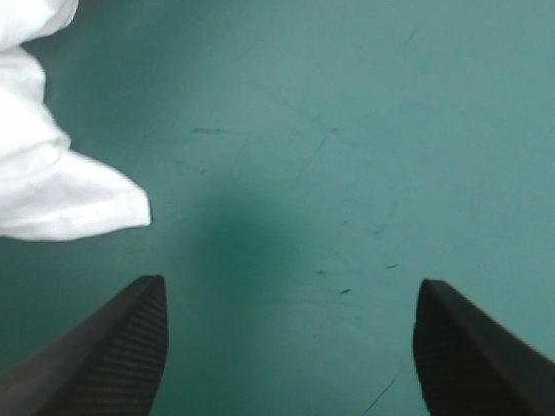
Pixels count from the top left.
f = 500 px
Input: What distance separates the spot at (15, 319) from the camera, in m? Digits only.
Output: 0.285
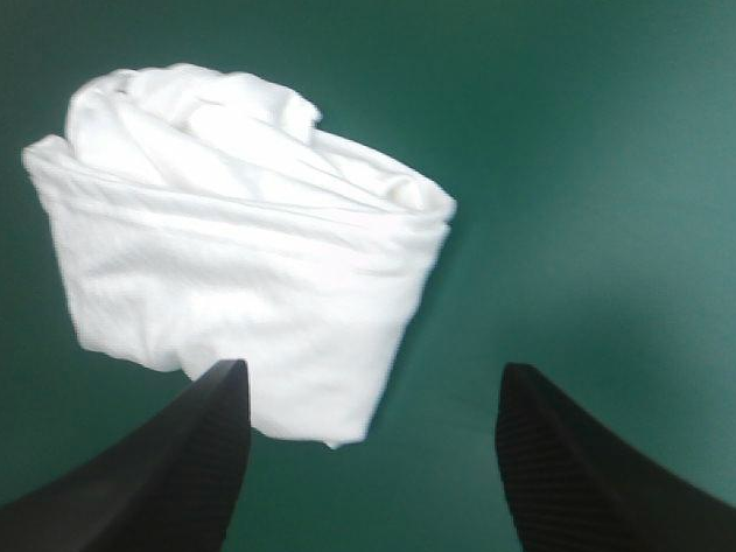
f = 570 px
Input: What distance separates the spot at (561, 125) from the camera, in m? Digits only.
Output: 0.243
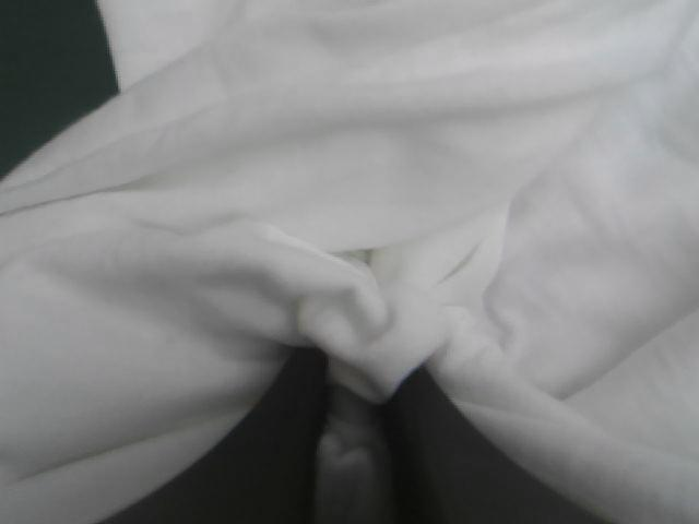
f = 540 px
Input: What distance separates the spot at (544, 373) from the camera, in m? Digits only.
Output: 0.113
